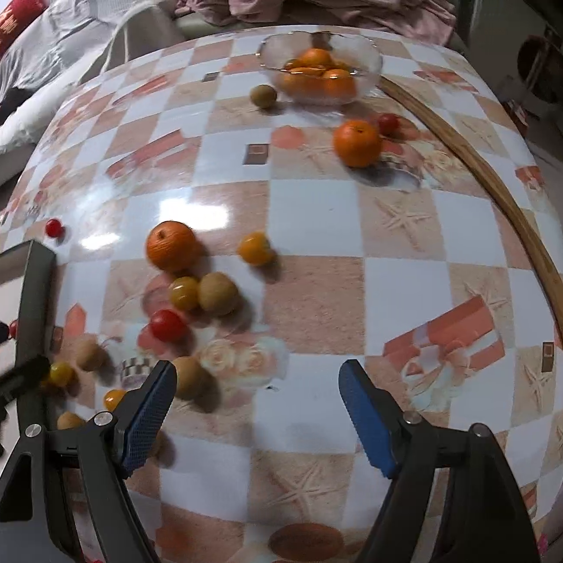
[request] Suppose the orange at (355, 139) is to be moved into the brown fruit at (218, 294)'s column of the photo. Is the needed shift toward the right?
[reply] no
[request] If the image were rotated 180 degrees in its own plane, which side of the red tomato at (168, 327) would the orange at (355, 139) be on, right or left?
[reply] left
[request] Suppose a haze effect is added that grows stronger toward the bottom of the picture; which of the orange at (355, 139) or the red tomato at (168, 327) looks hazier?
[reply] the red tomato
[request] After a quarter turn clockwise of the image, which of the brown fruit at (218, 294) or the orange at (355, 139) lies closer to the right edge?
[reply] the orange
